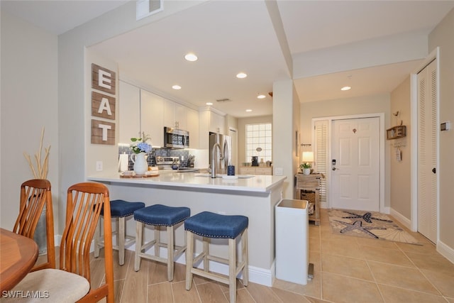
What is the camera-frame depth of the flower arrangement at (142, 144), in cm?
249.3
